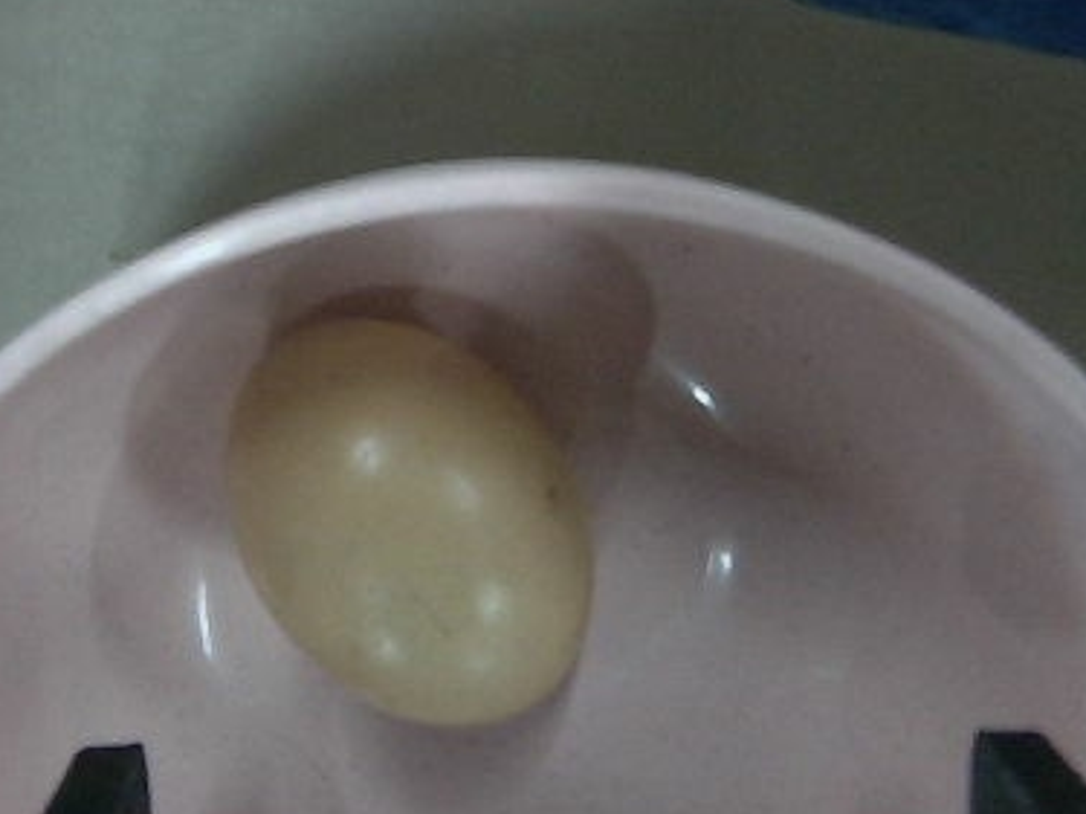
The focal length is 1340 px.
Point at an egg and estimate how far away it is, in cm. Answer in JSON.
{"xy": [415, 543], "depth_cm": 16.9}
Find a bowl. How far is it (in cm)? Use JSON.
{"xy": [884, 534], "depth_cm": 17.9}
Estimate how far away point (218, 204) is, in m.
0.19
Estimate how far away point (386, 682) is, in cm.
17.4
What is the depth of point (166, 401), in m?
0.18
